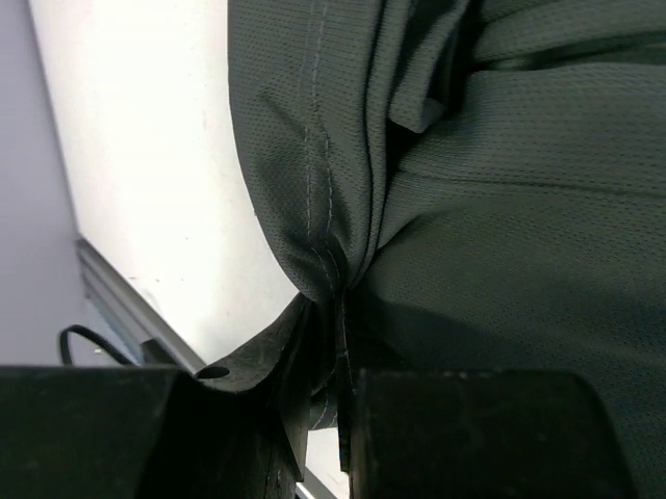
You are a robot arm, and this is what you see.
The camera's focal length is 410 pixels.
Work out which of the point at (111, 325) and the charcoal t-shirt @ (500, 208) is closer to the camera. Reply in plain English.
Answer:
The charcoal t-shirt @ (500, 208) is in front.
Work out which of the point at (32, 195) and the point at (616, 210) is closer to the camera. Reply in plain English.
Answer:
The point at (616, 210) is in front.
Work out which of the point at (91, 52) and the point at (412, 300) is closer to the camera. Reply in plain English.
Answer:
The point at (412, 300) is in front.
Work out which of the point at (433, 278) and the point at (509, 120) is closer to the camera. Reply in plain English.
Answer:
The point at (509, 120) is in front.
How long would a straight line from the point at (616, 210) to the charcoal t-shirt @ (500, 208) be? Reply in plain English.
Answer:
0.9 inches or so.
